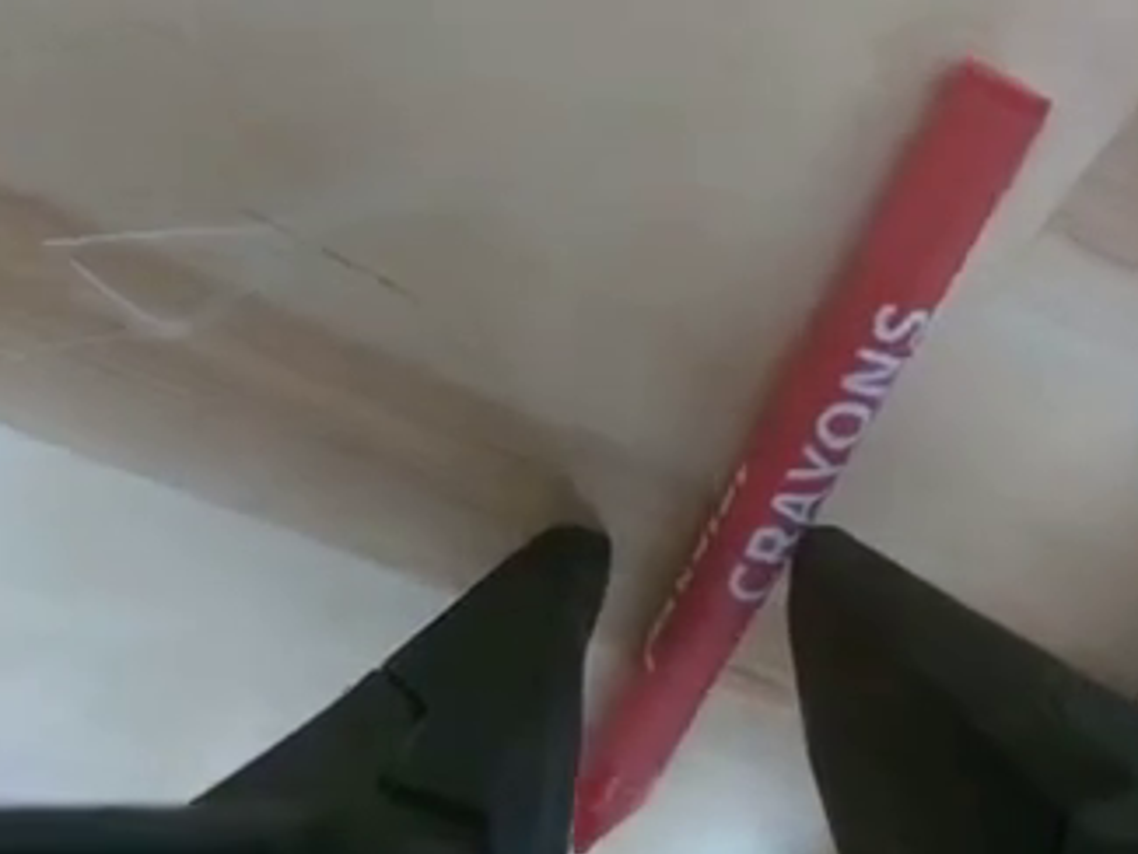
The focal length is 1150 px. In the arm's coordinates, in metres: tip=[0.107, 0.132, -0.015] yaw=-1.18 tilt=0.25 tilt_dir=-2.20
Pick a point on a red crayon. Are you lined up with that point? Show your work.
Red crayon: at (835, 425)
Spot straight below the gripper: (687, 574)
Error right in the image ≈ 0.013 m
Error up in the image ≈ 0.015 m
Image right, in the arm's axes = (cos(yaw), sin(yaw)) = (cos(-1.18), sin(-1.18)) = (0.381, -0.925)
Image up, in the arm's axes = (-sin(yaw), cos(yaw)) = (0.925, 0.381)
Move = error right * image right + error up * image up = 0.013 * (0.381, -0.925) + 0.015 * (0.925, 0.381) = (0.019, -0.006) m
Goal = tip + move = (0.107, 0.132) + (0.019, -0.006) = (0.126, 0.126) m
Length of the move = sqrt(0.019^2 + (-0.006)^2) = 0.01992 m
Lined up (within 0.02 m)? 0.01992 < 0.02, so yes
